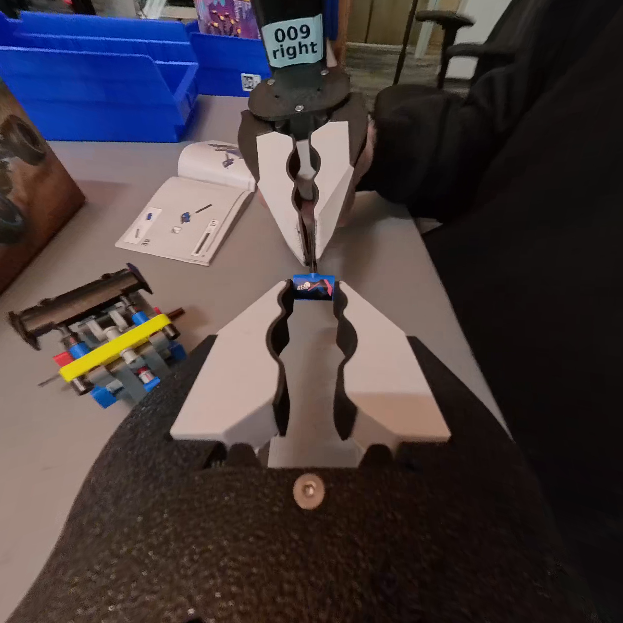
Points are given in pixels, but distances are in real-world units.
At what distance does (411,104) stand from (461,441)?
331mm

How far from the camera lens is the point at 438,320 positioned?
0.241 meters

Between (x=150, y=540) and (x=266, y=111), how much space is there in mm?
227

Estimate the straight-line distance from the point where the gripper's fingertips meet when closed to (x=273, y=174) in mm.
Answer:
78

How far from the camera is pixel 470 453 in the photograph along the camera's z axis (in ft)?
0.198

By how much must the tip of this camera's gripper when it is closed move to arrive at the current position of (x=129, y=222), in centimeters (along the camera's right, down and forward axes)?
(-20.7, -8.7, 14.5)

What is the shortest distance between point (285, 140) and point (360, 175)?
0.277 feet

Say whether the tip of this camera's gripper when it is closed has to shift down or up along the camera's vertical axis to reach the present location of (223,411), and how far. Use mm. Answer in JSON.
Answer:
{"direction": "down", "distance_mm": 41}

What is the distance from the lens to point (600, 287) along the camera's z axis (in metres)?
0.145

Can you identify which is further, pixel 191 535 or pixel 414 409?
pixel 414 409

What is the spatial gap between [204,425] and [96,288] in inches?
5.62

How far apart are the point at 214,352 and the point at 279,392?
1.11 inches

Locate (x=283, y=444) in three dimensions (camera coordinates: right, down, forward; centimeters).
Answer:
(-1.9, 9.0, 17.6)

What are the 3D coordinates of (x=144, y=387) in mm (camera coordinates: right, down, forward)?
(-102, 46, 160)

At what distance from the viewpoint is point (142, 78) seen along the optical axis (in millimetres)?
337

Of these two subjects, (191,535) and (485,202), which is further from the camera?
(485,202)

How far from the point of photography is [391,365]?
83mm

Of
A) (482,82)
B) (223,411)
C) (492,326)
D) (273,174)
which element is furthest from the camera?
(482,82)

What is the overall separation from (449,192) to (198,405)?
1.121 feet

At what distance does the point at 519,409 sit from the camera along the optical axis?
0.181m

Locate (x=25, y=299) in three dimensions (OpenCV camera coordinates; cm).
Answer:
(-25.3, -1.0, 23.1)

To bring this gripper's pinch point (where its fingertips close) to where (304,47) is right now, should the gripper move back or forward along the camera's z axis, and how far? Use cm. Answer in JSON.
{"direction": "forward", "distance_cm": 3.1}

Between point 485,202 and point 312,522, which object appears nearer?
point 312,522

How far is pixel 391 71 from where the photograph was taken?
315.5 centimetres

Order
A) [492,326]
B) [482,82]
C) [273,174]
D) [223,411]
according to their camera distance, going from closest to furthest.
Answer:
[223,411] < [273,174] < [492,326] < [482,82]

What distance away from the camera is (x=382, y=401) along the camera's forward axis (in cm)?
7.2

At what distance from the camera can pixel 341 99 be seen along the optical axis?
17.8 centimetres
